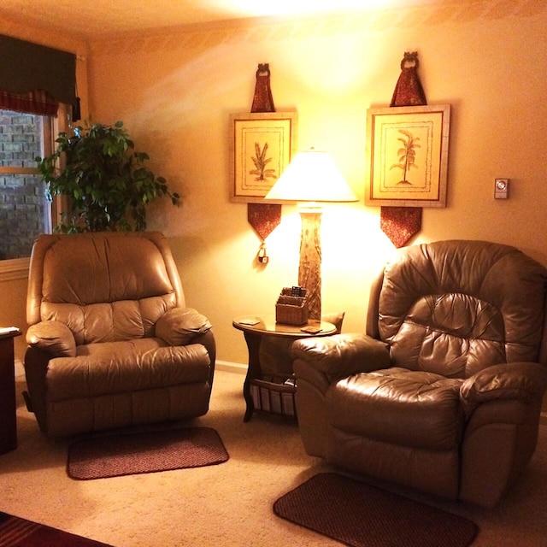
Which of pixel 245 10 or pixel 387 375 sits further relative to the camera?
pixel 245 10

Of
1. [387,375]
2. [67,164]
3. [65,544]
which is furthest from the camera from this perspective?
[67,164]

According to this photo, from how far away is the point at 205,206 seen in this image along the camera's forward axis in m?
4.31

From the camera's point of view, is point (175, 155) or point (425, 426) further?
point (175, 155)

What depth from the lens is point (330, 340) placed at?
9.77ft

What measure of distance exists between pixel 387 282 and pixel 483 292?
1.58 ft

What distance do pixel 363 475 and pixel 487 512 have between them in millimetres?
549

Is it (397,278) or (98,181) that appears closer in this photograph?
(397,278)

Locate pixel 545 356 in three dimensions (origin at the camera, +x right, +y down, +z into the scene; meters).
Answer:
(1.24, 0.38, 2.91)

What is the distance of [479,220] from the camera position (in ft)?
11.5

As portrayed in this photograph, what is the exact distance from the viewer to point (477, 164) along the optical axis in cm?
346

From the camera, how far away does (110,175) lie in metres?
4.23

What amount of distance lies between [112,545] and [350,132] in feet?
8.42

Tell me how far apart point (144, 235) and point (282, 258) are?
2.89 ft

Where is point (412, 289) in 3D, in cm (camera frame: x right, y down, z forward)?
(71, 8, 329)

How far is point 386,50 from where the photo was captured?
11.9 feet

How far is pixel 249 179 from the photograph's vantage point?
4094 mm

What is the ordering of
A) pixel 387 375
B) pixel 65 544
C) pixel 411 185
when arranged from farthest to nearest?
1. pixel 411 185
2. pixel 387 375
3. pixel 65 544

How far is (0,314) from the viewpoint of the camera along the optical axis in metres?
4.16

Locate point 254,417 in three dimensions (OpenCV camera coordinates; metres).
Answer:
(-0.11, 0.80, 3.55)

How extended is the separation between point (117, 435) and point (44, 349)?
0.59 m

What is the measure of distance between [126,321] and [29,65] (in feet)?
6.07

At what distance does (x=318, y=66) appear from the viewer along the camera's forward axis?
12.6 ft
